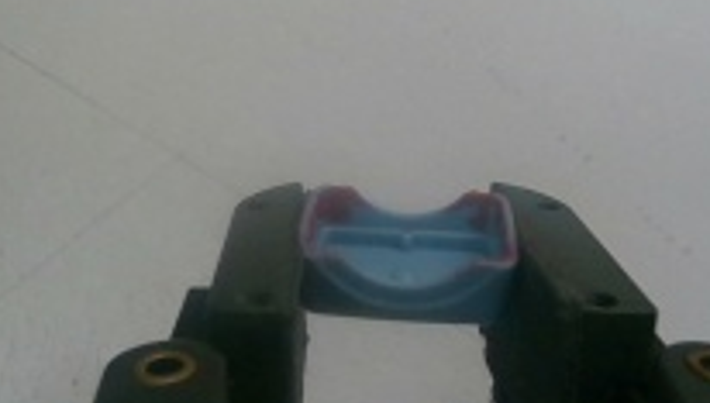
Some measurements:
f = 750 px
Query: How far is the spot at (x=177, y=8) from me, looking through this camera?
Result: ~225 mm
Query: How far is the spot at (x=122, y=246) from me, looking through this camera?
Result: ~164 mm
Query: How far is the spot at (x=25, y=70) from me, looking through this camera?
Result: ~198 mm
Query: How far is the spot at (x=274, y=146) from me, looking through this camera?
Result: ~191 mm
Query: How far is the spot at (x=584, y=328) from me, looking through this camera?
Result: ~72 mm
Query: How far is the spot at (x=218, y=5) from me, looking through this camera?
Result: ~229 mm
